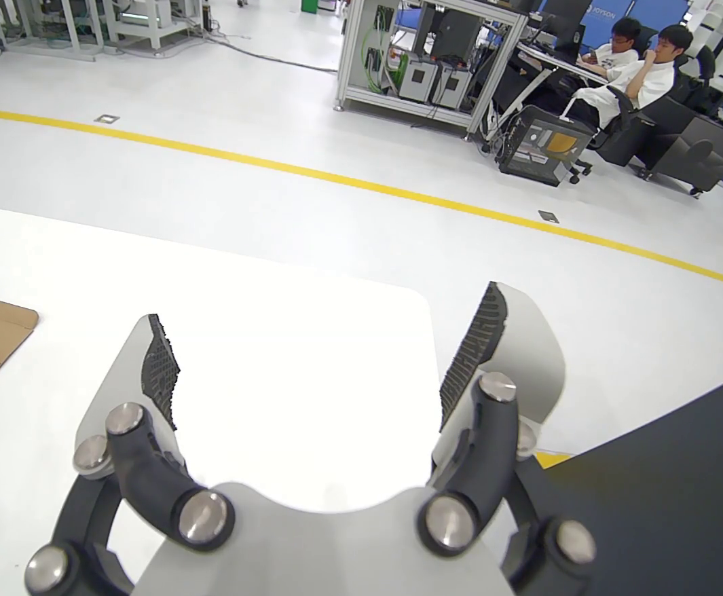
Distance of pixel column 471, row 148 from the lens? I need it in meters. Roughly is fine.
2.68 meters
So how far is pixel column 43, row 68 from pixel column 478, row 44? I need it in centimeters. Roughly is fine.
369 centimeters
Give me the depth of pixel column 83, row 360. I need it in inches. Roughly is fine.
11 inches
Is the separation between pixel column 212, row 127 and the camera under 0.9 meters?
no
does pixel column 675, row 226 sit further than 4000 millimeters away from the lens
no
